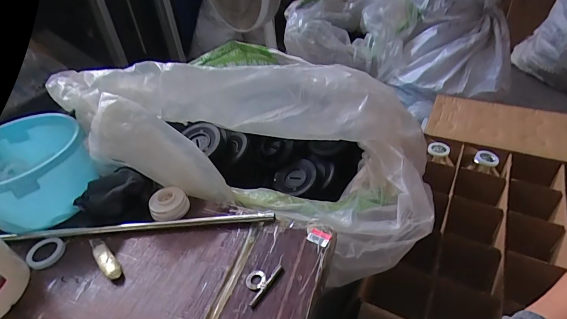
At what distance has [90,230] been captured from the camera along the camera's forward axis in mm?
589

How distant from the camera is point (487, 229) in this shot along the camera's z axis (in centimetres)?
76.4

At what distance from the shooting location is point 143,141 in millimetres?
588

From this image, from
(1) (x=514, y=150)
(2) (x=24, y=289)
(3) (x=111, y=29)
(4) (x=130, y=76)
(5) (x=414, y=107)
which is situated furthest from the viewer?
(3) (x=111, y=29)

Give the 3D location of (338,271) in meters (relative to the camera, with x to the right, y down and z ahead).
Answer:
(0.098, 0.198, 0.596)

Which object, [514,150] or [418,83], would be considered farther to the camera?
[418,83]

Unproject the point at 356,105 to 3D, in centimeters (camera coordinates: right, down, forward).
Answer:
(14.6, -10.8, 67.8)

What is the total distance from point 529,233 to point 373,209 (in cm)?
41.3

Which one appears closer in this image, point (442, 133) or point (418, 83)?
point (442, 133)

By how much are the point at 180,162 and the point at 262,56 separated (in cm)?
44.9

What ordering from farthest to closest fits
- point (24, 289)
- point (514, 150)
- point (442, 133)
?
1. point (442, 133)
2. point (514, 150)
3. point (24, 289)

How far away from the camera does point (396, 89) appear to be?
161.2cm

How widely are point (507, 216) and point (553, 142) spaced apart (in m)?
0.402

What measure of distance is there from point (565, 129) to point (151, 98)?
123.8 centimetres

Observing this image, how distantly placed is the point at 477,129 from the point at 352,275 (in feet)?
2.553

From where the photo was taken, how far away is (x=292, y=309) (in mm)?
455

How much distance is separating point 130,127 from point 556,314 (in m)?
0.627

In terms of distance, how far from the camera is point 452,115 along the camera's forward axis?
119.1 cm

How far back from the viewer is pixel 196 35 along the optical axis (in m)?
2.601

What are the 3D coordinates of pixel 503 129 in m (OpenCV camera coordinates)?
(0.716, -0.097, 1.099)

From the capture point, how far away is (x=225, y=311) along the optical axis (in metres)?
0.466

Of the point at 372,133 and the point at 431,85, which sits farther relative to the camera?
the point at 431,85

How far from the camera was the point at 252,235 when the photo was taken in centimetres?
56.9
